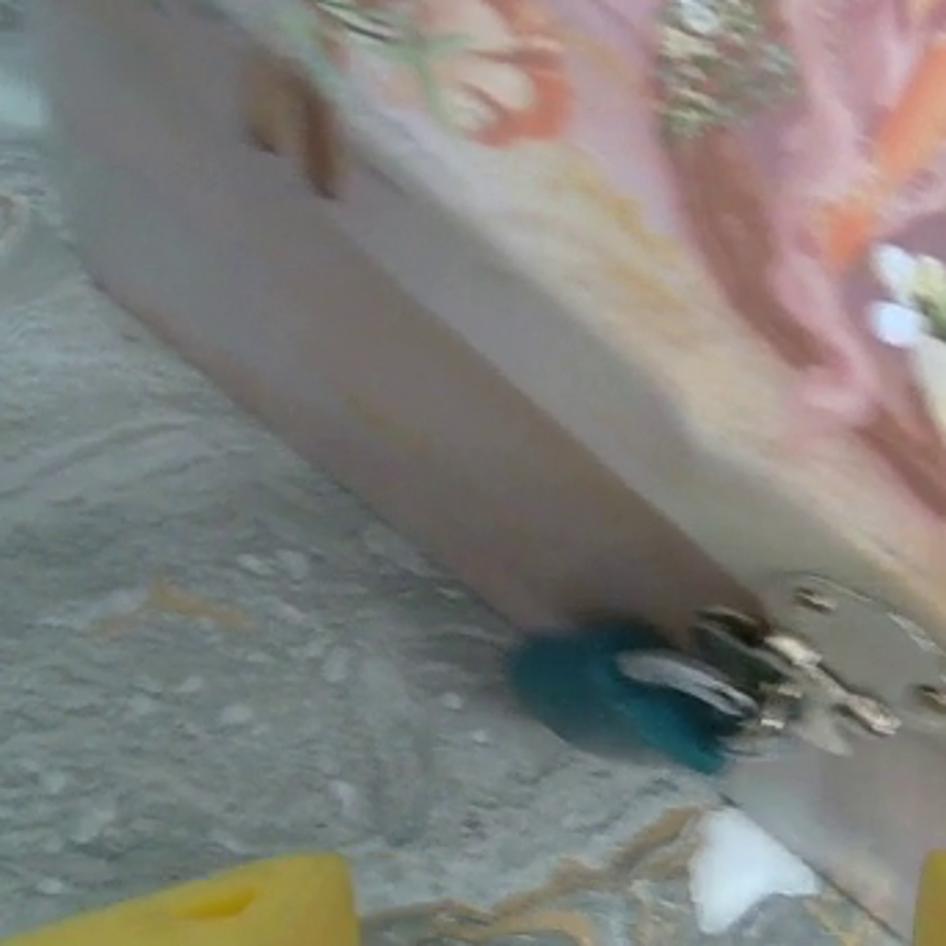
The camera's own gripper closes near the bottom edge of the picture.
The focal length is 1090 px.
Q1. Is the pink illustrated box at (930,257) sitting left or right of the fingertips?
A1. right

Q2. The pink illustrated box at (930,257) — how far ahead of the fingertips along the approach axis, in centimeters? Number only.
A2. 4.4

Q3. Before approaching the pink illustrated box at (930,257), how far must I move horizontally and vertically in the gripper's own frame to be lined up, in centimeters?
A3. 3.1 to the right, then 4.7 up

